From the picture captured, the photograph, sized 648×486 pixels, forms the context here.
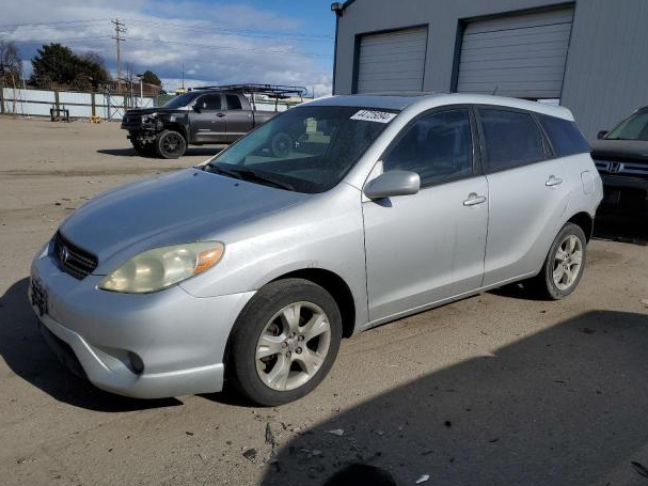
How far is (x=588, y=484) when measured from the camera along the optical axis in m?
2.47

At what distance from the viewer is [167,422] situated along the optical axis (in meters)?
2.83

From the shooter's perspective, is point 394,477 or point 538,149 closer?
point 394,477

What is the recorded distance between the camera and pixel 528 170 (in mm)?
4242

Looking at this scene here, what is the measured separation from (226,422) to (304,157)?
1785mm

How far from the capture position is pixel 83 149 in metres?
17.4

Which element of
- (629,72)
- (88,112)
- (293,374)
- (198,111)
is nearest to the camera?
(293,374)

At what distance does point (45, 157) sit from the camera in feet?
47.0

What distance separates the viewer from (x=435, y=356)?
369 cm

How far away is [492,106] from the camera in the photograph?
418cm

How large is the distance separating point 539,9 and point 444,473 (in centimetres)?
1472

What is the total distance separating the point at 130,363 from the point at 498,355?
2412 millimetres

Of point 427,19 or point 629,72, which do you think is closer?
point 629,72

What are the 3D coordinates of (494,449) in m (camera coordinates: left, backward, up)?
(-0.84, -2.70, -1.01)

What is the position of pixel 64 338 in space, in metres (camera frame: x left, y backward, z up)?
(1.28, -2.72, -0.47)

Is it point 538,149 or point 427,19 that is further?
point 427,19

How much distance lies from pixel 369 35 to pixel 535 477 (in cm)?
1904

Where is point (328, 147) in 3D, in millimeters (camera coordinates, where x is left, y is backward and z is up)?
(-29, -3681, 637)

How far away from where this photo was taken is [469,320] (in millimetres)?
4320

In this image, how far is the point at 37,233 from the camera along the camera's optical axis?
6.31 m

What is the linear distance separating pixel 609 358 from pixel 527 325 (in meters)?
0.64

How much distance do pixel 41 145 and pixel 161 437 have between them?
17682 mm

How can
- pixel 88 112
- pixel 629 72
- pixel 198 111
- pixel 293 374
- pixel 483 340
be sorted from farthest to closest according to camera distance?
pixel 88 112
pixel 198 111
pixel 629 72
pixel 483 340
pixel 293 374
